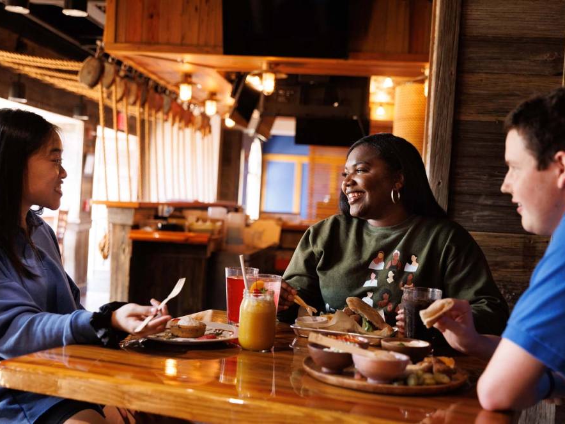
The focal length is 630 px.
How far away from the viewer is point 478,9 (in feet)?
9.35

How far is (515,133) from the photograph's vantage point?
1.30 m

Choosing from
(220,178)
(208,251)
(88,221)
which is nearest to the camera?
(208,251)

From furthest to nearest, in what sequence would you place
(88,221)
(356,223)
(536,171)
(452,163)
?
(88,221) > (452,163) > (356,223) > (536,171)

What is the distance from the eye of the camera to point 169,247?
5.93m

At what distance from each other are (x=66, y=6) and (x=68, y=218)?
5.77 m

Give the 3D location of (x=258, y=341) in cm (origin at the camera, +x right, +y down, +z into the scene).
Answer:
(-6, 34, 165)

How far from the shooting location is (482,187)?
2.88m

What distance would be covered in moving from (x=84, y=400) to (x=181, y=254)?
4.65 metres

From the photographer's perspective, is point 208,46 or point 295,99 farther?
point 295,99

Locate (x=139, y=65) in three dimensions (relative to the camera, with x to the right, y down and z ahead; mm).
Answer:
(-1591, -1630, 7046)

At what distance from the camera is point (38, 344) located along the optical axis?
1.57 metres

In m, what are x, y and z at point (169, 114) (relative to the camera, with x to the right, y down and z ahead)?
(-1.68, -1.45, 9.40)

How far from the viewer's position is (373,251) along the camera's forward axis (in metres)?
2.30

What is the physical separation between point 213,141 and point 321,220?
12.3 m

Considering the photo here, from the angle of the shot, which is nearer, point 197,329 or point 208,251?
point 197,329

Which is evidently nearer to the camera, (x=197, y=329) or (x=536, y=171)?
(x=536, y=171)

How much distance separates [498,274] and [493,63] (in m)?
0.94

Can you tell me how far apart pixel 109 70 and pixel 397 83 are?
433 centimetres

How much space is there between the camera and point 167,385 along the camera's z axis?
1.27 metres

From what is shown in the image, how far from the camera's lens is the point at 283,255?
799cm

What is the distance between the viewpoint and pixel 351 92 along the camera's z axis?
27.6 ft

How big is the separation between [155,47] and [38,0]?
174cm
